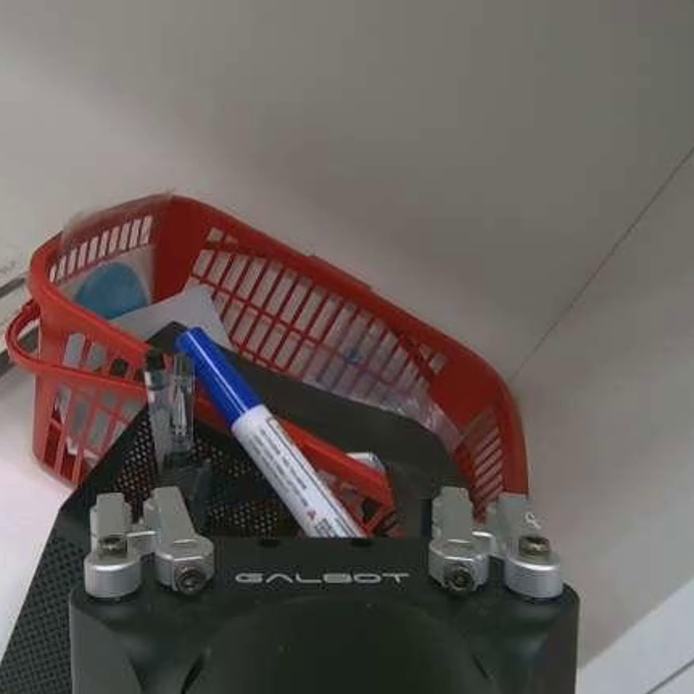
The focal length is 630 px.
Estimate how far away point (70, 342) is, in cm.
27.1
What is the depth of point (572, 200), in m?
0.356
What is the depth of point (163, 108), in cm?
40.6
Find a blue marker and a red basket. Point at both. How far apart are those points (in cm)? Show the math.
Blue marker: pixel (318, 511), depth ≈ 21.4 cm
Red basket: pixel (289, 308), depth ≈ 42.2 cm
Gap across the image ≈ 7.9 cm
Depth gap = 42.2 − 21.4 = 20.8 cm
Total distance = √(gap across the image² + depth gap²) = √(7.9² + 20.8²) = 22.2 cm
